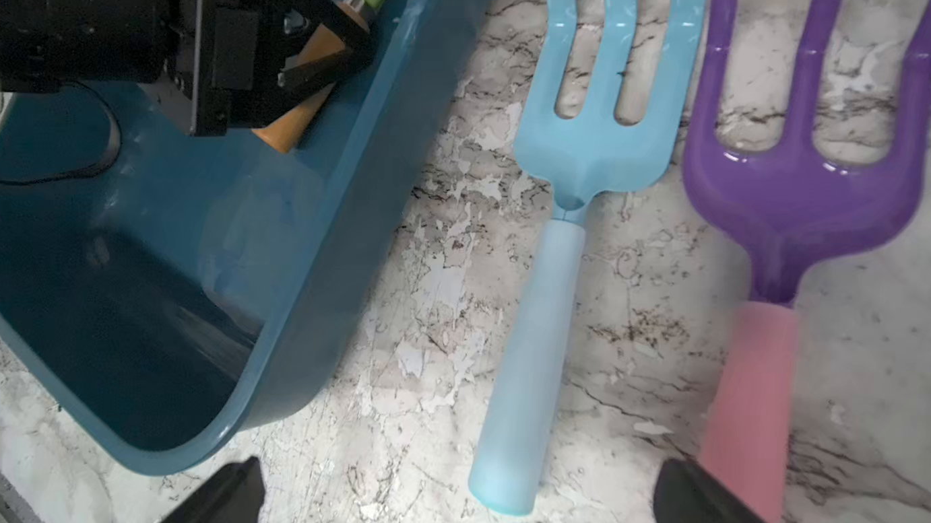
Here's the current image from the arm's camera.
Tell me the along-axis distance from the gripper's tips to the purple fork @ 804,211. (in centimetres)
7.9 centimetres
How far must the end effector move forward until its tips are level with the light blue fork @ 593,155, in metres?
0.120 metres
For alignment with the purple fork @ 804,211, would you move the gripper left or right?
right
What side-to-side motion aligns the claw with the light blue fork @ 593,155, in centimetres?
6.0 centimetres right
